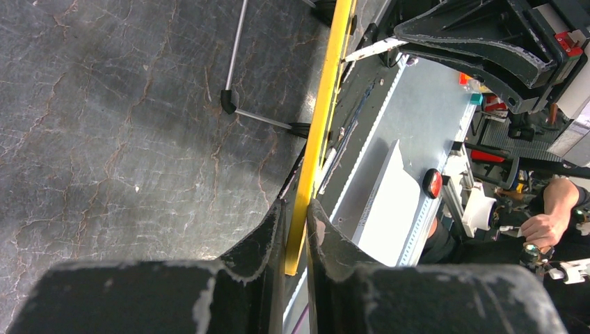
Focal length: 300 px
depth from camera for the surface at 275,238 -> 3.8 inches
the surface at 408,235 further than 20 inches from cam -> Yes
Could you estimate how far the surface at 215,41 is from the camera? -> 11.6 inches
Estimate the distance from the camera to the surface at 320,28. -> 15.6 inches
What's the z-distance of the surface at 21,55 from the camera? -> 7.9 inches
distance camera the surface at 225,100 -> 12.2 inches
